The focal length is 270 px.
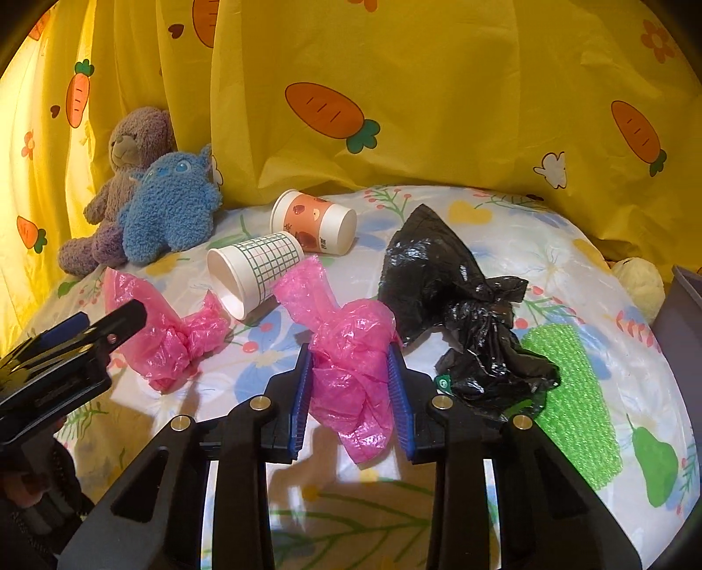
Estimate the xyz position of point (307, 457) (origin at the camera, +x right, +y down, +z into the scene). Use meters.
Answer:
(-0.024, 0.100, 0.135)

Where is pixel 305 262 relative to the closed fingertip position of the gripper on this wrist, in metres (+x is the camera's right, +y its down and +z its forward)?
(-0.029, -0.052, 0.041)

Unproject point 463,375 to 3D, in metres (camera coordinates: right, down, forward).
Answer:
(0.071, 0.055, 0.150)

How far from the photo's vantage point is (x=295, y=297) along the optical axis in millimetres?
161

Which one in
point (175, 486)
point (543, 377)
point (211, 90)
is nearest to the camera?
point (175, 486)

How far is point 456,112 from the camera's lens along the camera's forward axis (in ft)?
0.921

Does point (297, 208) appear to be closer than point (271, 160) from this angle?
Yes

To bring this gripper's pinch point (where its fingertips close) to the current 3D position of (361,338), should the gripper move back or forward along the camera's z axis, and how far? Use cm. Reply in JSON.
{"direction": "back", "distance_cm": 1.8}

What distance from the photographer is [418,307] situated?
0.586ft

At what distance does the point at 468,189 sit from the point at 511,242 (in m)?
0.138

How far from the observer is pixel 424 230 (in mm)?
162

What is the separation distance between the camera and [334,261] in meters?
0.295

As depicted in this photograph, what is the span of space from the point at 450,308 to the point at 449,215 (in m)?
0.194

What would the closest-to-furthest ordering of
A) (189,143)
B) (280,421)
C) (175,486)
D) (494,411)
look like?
(175,486) < (280,421) < (494,411) < (189,143)

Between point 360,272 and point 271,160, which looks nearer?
point 360,272

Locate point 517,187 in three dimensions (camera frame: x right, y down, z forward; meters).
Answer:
(0.251, -0.148, 0.325)

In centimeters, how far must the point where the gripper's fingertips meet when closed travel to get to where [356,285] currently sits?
13.7

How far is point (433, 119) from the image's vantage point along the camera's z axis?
30.7 cm

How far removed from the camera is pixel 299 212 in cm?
27.8

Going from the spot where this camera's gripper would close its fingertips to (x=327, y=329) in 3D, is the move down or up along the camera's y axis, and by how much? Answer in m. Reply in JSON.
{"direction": "up", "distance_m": 0.018}

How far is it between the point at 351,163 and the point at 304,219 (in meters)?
0.205

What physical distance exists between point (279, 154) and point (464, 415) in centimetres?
42.2

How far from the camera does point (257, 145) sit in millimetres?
337

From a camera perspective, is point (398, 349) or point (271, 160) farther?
point (271, 160)

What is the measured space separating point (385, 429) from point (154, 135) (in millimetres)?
616

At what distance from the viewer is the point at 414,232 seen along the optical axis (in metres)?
0.163

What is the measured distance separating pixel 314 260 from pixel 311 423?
0.103 meters
